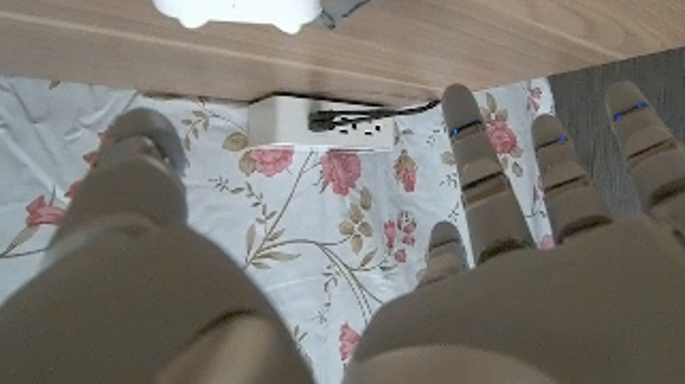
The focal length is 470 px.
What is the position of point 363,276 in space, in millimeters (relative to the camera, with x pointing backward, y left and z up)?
(-579, -30, -89)

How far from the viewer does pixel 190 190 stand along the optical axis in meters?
0.493

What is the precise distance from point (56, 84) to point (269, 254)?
0.232 metres

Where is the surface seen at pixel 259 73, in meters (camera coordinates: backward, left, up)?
(-0.400, 0.064, 0.090)

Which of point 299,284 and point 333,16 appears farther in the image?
point 299,284

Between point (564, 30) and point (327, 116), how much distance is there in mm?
246

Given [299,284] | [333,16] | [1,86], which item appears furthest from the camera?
[299,284]

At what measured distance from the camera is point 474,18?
0.246m

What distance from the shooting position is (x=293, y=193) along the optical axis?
543 millimetres

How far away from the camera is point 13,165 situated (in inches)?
16.96

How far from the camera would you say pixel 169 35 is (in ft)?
0.994

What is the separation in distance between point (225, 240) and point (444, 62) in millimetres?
281

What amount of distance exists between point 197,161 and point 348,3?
29.9cm

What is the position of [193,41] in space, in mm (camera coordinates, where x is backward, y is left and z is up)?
(-314, 90, 88)

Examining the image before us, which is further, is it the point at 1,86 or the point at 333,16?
the point at 1,86

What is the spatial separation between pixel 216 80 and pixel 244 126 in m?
0.102

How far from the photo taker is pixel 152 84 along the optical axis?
44.0 centimetres

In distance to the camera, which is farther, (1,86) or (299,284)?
(299,284)

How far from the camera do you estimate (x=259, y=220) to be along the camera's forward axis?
0.524 m

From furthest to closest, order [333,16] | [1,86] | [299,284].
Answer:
[299,284], [1,86], [333,16]

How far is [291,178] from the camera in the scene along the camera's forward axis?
542mm

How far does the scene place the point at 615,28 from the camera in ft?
0.822

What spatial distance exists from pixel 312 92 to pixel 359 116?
0.053 m
